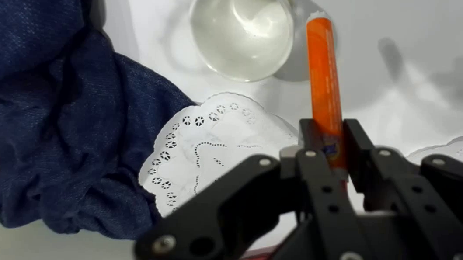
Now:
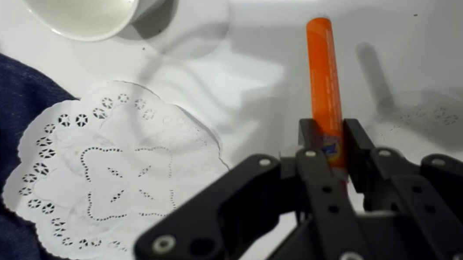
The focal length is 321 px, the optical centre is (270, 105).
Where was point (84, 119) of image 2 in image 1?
[201, 120]
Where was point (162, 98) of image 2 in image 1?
[264, 109]
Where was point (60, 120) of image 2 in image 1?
[184, 120]
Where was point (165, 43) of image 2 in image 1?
[275, 67]
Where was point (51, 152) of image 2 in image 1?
[173, 144]
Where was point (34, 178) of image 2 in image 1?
[159, 162]
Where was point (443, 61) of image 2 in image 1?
out of view
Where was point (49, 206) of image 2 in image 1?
[167, 183]
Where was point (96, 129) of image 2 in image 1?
[209, 128]
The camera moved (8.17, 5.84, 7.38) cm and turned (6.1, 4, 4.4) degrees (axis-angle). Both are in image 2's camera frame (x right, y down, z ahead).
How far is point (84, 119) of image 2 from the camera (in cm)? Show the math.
In image 1: (201, 120)
Lens distortion: small
Without the rotation = (201, 120) rotated by (-6.1, -4, -4.4) degrees = (179, 161)
Shift in x = 179 - 84 = 95 px
Pixels from centre = 179 - 270 = -91 px
Depth = (focal length · move right - pixels from centre · move ahead) / shift = (321 · 8.17 - (-91) · 7.38) / 95 = (2622.57 - (-671.58)) / 95 = 3294.15 / 95 = 34.7 cm
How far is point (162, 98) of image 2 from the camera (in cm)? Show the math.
In image 1: (264, 109)
Lens distortion: small
Without the rotation = (264, 109) rotated by (-6.1, -4, -4.4) degrees = (243, 145)
Shift in x = 243 - 162 = 81 px
Pixels from centre = 243 - 270 = -27 px
Depth = (focal length · move right - pixels from centre · move ahead) / shift = (321 · 8.17 - (-27) · 7.38) / 81 = (2622.57 - (-199.26)) / 81 = 2821.83 / 81 = 34.8 cm
